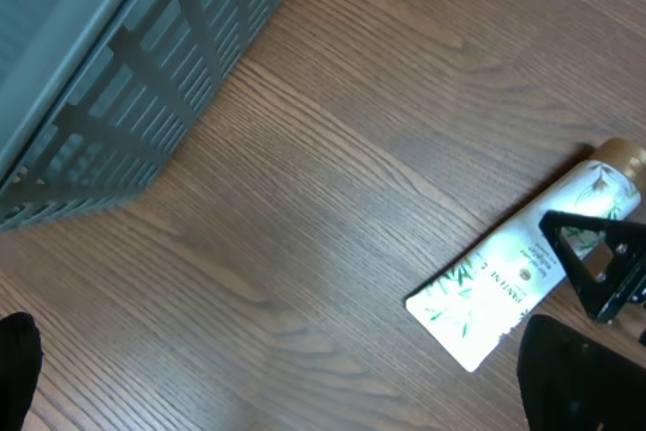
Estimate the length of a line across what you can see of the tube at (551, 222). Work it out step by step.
Actual size ≈ 21.5 cm
Edges: (436, 339), (631, 143)
Size in the image = √((631 - 436)² + (339 - 143)²) = 276 px
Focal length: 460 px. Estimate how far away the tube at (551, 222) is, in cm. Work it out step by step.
Distance from the camera = focal length × actual size / size in the image = 460 × 21.5 / 276 = 35.8 cm
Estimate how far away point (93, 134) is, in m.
0.206
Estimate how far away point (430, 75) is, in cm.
40.2
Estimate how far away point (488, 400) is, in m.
0.372
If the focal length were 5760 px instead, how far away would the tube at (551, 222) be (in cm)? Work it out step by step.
Distance from the camera = focal length × actual size / size in the image = 5760 × 21.5 / 276 = 448.7 cm
